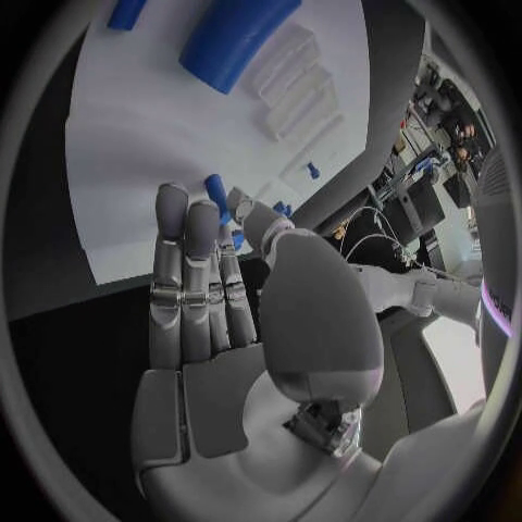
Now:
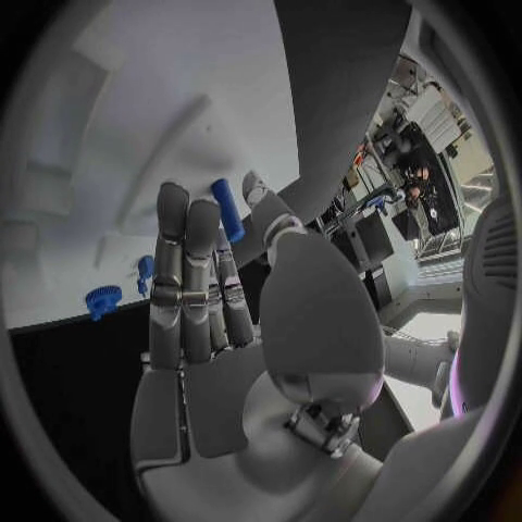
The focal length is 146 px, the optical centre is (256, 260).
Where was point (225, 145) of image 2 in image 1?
[341, 134]
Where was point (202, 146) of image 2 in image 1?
[333, 135]
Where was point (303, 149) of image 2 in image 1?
[369, 131]
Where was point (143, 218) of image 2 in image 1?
[294, 171]
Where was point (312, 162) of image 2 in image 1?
[373, 138]
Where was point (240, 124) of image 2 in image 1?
[348, 124]
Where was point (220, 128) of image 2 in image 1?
[341, 127]
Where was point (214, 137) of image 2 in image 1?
[338, 131]
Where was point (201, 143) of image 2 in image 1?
[334, 133]
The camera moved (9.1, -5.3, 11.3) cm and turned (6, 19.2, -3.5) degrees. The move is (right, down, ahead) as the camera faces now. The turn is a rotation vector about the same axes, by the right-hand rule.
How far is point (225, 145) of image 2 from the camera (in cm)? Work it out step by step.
In image 1: (341, 134)
Lens distortion: too large to triangulate
Estimated depth ~ 9.3 cm
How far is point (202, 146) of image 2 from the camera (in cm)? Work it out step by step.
In image 1: (333, 135)
Lens distortion: too large to triangulate
Estimated depth ~ 8.3 cm
